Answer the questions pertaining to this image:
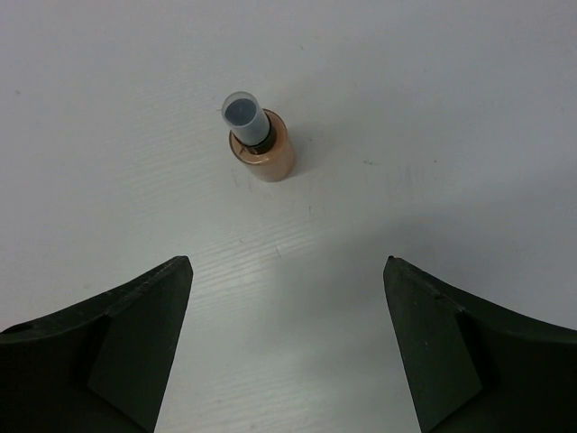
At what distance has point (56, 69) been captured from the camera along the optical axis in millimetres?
291

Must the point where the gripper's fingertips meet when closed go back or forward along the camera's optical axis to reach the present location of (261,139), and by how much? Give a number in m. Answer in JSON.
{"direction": "forward", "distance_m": 0.044}

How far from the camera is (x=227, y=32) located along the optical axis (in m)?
0.277

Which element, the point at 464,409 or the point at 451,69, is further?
the point at 451,69

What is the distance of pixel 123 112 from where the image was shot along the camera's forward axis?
280mm

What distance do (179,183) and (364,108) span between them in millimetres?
148

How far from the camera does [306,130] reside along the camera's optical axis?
0.262m

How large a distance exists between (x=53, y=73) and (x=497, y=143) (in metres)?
0.350

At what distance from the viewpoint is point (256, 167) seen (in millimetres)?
217

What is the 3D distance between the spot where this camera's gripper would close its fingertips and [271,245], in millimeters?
107

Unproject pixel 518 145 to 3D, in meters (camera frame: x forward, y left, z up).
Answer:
(0.244, -0.162, 0.048)

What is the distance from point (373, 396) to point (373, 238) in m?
0.106

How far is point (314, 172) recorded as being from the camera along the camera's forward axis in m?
0.258

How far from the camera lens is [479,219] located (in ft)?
0.793

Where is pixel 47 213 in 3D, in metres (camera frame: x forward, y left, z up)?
(0.279, 0.189, 0.001)

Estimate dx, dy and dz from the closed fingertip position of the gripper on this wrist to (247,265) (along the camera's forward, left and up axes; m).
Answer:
(0.108, 0.027, -0.016)

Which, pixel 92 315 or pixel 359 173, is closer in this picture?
pixel 92 315

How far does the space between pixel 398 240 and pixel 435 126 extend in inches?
3.37

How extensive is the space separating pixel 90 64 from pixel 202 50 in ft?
0.312

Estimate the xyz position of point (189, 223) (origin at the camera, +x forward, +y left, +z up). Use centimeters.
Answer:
(26.5, 7.1, -0.6)

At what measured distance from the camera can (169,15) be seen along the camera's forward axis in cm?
28.4

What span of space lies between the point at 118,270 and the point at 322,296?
0.505ft

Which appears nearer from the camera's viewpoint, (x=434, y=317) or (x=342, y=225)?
(x=434, y=317)

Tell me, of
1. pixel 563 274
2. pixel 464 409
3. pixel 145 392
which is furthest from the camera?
pixel 563 274

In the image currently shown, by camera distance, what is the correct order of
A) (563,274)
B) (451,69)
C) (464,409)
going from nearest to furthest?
(464,409)
(563,274)
(451,69)

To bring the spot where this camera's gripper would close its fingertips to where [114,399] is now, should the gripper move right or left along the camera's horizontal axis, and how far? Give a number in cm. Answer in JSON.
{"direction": "left", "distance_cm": 4.2}

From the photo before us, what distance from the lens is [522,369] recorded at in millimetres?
60
